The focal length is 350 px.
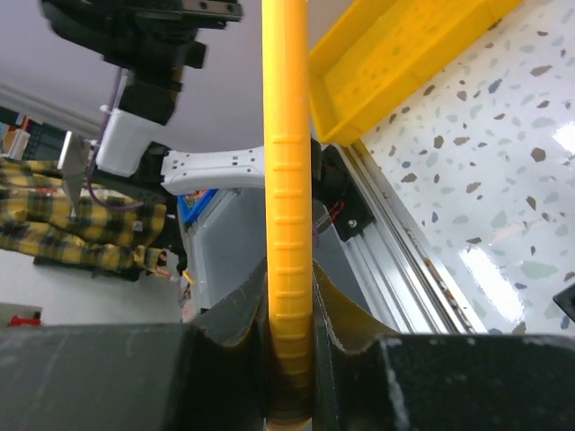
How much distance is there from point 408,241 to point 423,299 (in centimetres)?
8.8

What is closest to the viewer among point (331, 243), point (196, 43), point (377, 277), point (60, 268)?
point (196, 43)

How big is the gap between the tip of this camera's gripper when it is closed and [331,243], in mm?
482

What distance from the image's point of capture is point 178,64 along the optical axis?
35.3cm

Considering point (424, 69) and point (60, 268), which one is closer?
point (424, 69)

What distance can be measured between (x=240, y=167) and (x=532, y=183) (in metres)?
0.39

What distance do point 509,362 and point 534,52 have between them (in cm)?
55.6

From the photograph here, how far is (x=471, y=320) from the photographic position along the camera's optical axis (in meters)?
0.42

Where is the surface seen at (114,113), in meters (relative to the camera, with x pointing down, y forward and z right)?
(-0.126, 0.410, -0.211)

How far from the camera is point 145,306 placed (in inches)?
96.25

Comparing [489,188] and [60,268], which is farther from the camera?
[60,268]

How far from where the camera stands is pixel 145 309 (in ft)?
7.99

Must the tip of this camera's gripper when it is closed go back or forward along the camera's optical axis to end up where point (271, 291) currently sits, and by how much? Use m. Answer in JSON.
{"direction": "back", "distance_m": 0.062}

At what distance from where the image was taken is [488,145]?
0.46m

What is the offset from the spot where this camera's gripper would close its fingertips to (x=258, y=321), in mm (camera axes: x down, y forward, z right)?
(5, -68, -7)

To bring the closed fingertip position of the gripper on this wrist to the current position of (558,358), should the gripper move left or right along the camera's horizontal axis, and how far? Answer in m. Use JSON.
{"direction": "right", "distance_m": 0.025}

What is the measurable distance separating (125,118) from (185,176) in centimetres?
16.5

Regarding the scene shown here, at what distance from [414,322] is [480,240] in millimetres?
137

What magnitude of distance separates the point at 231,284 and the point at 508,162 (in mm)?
623

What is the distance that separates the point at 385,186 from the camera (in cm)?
57.4

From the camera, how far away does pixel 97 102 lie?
2.251ft

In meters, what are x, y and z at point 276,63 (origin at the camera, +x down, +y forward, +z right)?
(-0.035, 0.078, -0.004)

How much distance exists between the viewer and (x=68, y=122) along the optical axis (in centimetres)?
68.3

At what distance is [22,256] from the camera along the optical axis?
86.64 inches

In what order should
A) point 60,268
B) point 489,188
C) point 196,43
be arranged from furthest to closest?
point 60,268 > point 489,188 > point 196,43

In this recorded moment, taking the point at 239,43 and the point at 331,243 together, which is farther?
the point at 239,43

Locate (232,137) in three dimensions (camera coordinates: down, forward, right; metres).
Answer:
(-0.200, 0.852, -0.150)
